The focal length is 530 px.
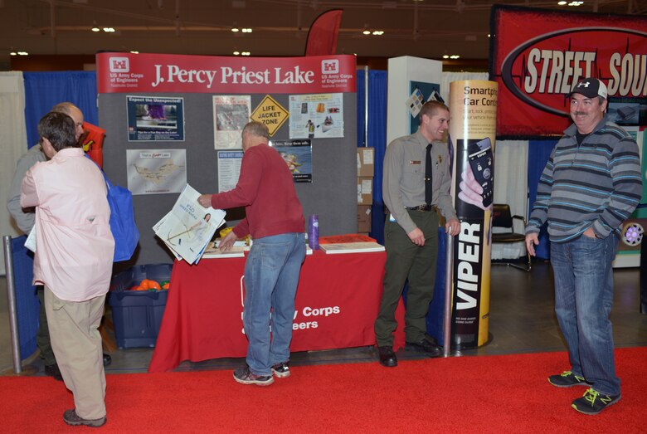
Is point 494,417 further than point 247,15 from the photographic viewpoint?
No

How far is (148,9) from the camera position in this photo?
37.0 ft

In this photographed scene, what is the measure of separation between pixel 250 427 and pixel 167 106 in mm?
2778

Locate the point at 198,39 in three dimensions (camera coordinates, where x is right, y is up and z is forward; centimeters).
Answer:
(-286, 406, 1217)

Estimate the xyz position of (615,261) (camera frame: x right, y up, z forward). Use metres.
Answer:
(3.83, -0.59, 6.96)

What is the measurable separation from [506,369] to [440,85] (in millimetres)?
3470

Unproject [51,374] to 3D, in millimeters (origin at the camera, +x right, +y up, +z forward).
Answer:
(-1768, -1026, 3463)

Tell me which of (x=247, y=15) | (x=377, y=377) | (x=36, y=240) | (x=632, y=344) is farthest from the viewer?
(x=247, y=15)

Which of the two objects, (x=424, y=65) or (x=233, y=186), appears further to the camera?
(x=424, y=65)

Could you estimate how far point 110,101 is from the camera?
4.33 meters

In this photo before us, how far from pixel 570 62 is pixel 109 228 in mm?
5585

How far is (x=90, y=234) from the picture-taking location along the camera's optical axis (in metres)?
2.62

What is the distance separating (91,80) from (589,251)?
5.43m

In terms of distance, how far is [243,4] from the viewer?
11.4m

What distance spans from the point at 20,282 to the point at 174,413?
1.67 m

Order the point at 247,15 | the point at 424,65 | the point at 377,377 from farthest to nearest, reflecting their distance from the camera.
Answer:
the point at 247,15, the point at 424,65, the point at 377,377

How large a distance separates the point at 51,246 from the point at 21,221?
0.78m

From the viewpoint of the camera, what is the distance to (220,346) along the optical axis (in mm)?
3688

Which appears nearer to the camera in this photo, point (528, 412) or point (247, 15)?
point (528, 412)

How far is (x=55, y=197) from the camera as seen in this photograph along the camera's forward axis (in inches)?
99.9

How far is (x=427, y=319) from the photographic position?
4.30 m

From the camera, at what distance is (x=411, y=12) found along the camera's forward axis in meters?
12.1

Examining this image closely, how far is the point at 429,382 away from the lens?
336cm
